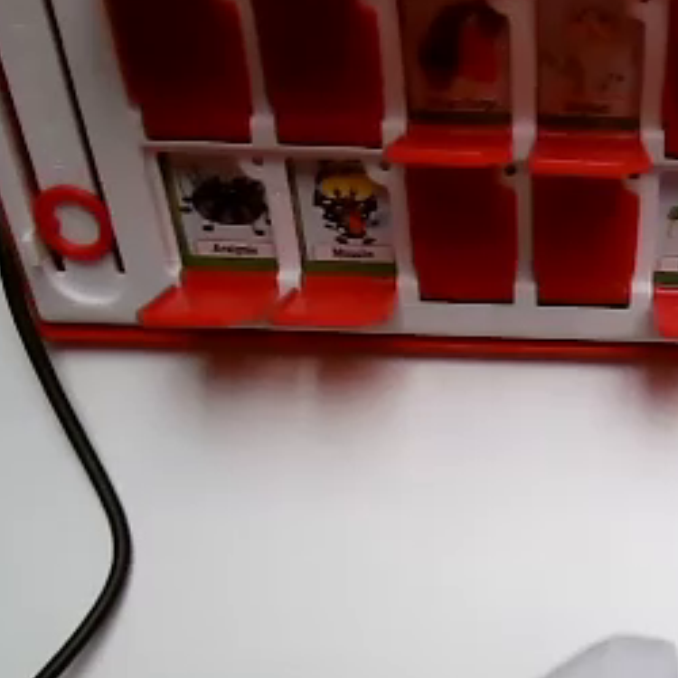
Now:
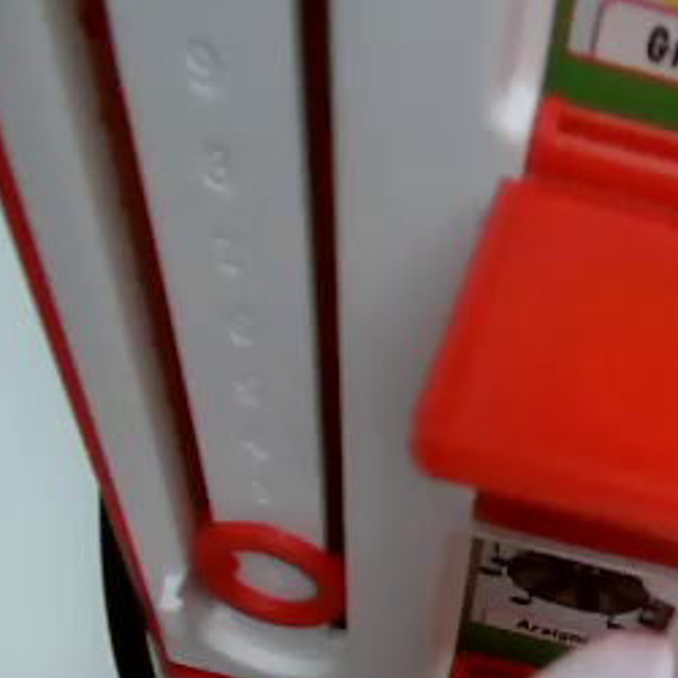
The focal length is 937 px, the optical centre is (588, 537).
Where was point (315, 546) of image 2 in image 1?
[90, 192]
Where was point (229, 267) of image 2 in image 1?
[17, 19]
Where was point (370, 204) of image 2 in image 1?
out of view
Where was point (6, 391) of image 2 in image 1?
out of view
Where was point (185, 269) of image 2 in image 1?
[2, 26]
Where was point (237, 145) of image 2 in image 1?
out of view
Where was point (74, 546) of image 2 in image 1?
out of view
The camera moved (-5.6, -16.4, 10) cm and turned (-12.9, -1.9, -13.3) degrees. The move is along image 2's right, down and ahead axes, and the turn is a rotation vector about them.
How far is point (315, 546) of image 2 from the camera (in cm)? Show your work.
Match in image 1: (90, 192)
Lens distortion: small
With the camera's turn undone = (90, 192) rotated by (12.9, 1.9, 13.3) degrees = (194, -185)
Parallax in y = -185 − 546 = -731 px
Pixels from centre = -185 − 537 = -722 px
Depth = (focal length × move down − pixels from centre × move ahead) ÷ parallax = (937 × (-16.4) − (-722) × 10) ÷ (-731) = (-15366.8 − (-7220)) ÷ (-731) = -8146.8 ÷ (-731) = 11.1 cm
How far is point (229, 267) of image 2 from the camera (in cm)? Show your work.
Match in image 1: (17, 19)
Lens distortion: small
With the camera's turn undone = (17, 19) rotated by (12.9, 1.9, 13.3) degrees = (138, -432)
Parallax in y = -432 − 267 = -699 px
Pixels from centre = -432 − 537 = -969 px
Depth = (focal length × move down − pixels from centre × move ahead) ÷ parallax = (937 × (-16.4) − (-969) × 10) ÷ (-699) = (-15366.8 − (-9690)) ÷ (-699) = -5676.8 ÷ (-699) = 8.1 cm
